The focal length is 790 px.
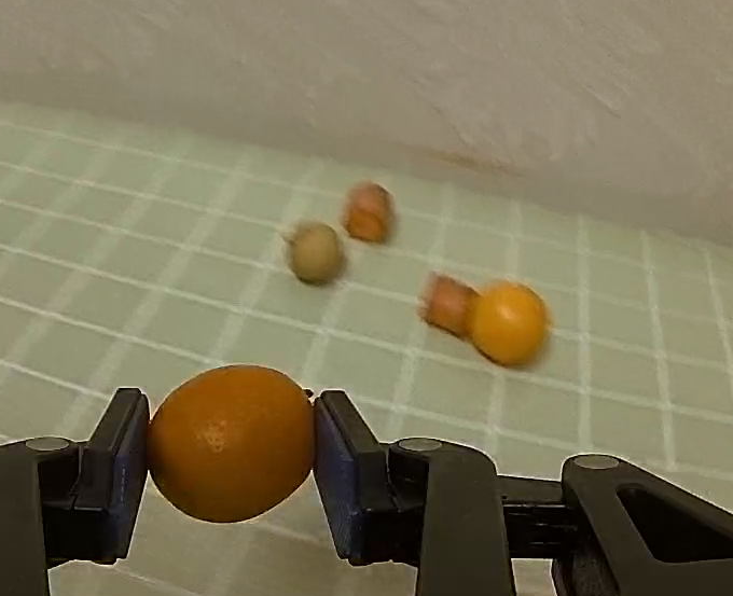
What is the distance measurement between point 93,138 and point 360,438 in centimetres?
37.8

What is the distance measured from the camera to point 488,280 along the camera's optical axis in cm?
38.8

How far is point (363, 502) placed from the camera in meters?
0.102

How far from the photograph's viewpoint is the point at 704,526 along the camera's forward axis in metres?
0.082

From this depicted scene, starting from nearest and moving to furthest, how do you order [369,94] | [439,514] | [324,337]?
[439,514] → [324,337] → [369,94]

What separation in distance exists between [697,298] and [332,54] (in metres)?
0.242

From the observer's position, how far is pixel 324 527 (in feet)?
0.870

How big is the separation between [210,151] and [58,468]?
0.369 meters

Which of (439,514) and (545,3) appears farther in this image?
(545,3)

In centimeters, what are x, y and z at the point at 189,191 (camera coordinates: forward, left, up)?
(41.3, 9.2, 5.6)

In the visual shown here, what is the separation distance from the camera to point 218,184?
0.422 meters

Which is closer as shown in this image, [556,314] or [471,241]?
[556,314]

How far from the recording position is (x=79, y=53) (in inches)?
18.51

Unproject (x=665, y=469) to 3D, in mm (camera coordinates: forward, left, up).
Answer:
(305, -121, -70)

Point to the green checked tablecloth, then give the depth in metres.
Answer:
[125, 269], 0.358 metres

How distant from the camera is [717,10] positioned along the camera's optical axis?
0.388 m

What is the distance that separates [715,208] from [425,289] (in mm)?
206

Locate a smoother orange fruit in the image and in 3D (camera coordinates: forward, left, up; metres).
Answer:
(232, 426), at (0.130, 0.022, -0.021)

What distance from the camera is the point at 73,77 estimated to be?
0.482 meters
